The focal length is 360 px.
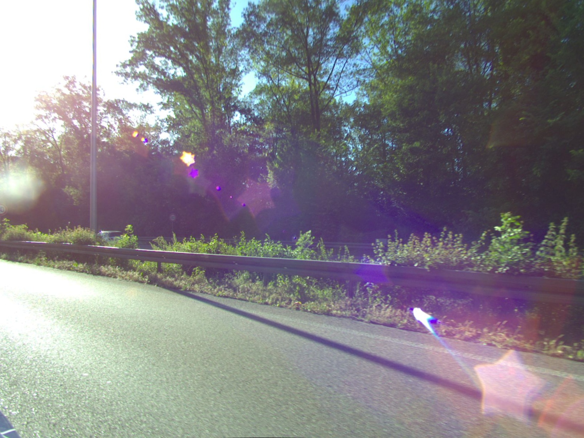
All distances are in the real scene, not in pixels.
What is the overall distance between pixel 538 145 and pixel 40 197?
5892 cm

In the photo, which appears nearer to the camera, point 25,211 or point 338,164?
point 338,164

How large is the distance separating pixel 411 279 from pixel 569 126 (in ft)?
54.0

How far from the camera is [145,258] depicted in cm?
998

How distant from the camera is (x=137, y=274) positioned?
1004 centimetres

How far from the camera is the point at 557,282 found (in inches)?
181

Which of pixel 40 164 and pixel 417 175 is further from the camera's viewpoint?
pixel 40 164

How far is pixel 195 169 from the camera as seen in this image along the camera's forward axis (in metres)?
37.5

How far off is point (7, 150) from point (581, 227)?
90356 mm

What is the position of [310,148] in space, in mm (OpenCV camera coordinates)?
(1394, -5288, 28223)

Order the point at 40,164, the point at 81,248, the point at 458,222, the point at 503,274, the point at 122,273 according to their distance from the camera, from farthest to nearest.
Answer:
the point at 40,164
the point at 458,222
the point at 81,248
the point at 122,273
the point at 503,274

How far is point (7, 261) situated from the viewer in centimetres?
1492

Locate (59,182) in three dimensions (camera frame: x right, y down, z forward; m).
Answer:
(-41.80, -6.42, 62.77)

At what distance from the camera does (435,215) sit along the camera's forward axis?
22.4 m

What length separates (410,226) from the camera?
900 inches

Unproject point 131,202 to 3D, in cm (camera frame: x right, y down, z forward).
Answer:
(-1797, -186, 3976)

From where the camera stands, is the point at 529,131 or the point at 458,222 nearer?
the point at 529,131

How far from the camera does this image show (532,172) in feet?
62.1

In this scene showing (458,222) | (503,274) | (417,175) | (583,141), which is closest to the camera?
(503,274)

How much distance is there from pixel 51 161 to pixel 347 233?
217 ft

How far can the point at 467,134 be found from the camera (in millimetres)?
21382

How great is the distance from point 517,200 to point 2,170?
93.8 m

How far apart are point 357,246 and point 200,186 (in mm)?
16497
